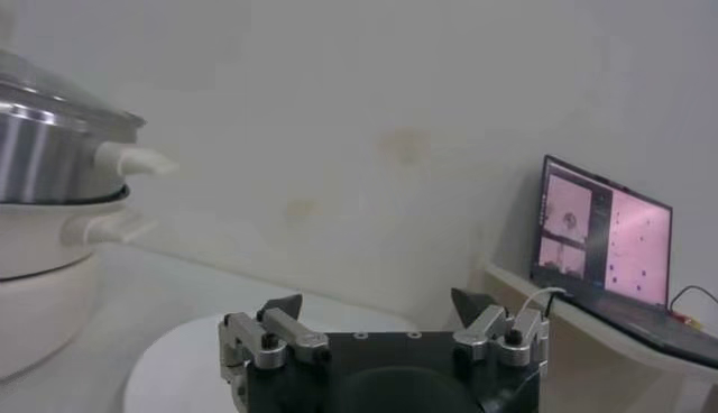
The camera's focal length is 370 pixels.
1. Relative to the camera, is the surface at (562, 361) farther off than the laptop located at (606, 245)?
no
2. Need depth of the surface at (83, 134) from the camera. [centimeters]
approx. 26.6 cm
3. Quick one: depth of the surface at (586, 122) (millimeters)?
approx. 780 mm
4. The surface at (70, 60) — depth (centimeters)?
approx. 56.8 cm
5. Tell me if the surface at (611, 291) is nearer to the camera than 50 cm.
no
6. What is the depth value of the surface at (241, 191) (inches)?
approx. 25.8 in
